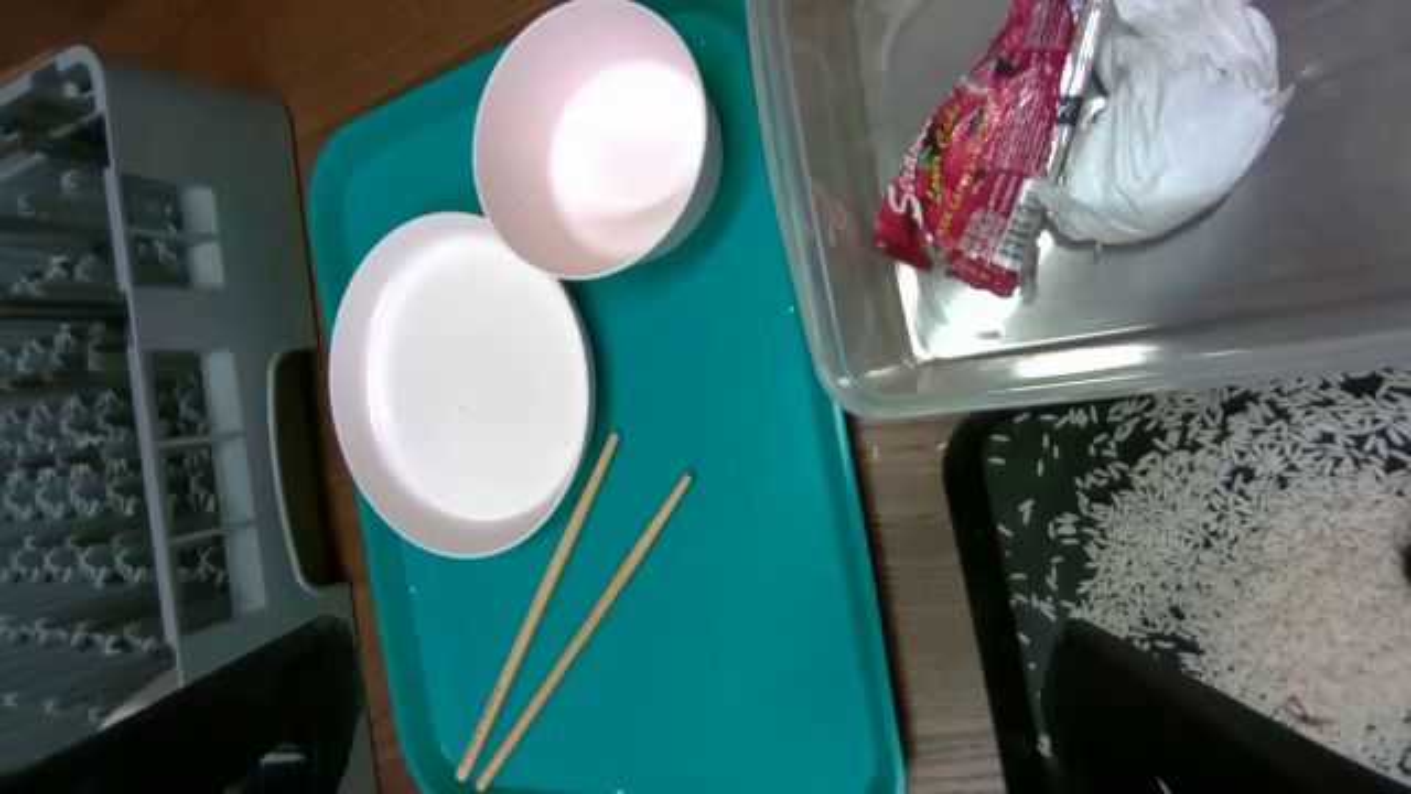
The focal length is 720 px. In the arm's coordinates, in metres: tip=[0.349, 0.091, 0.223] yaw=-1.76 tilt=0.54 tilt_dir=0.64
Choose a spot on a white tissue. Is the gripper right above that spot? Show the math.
White tissue: at (1162, 155)
Going straight down, the gripper lands at: (921, 441)
Gap right in the image ≈ 0.077 m
Gap up in the image ≈ 0.101 m
Image right, in the arm's axes = (cos(yaw), sin(yaw)) = (cos(-1.76), sin(-1.76)) = (-0.188, -0.982)
Image up, in the arm's axes = (-sin(yaw), cos(yaw)) = (0.982, -0.188)
Move = gap right · image right + gap up · image up = 0.077 · (-0.188, -0.982) + 0.101 · (0.982, -0.188) = (0.085, -0.095) m
Goal = tip + move = (0.349, 0.091) + (0.085, -0.095) = (0.434, -0.004) m
Length of the move = √(0.085² + (-0.095)²) = 0.127 m
Lined up (within 0.02 m)? 0.127 ≥ 0.02, so no
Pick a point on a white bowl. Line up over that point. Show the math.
White bowl: at (457, 360)
Going straight down, the gripper lands at: (921, 441)
Gap right in the image ≈ -0.253 m
Gap up in the image ≈ 0.031 m
Image right, in the arm's axes = (cos(yaw), sin(yaw)) = (cos(-1.76), sin(-1.76)) = (-0.188, -0.982)
Image up, in the arm's axes = (-sin(yaw), cos(yaw)) = (0.982, -0.188)
Move = gap right · image right + gap up · image up = -0.253 · (-0.188, -0.982) + 0.031 · (0.982, -0.188) = (0.078, 0.243) m
Goal = tip + move = (0.349, 0.091) + (0.078, 0.243) = (0.427, 0.334) m
Length of the move = √(0.078² + 0.243²) = 0.255 m
Lined up before the move (within 0.02 m)? 0.255 ≥ 0.02, so no
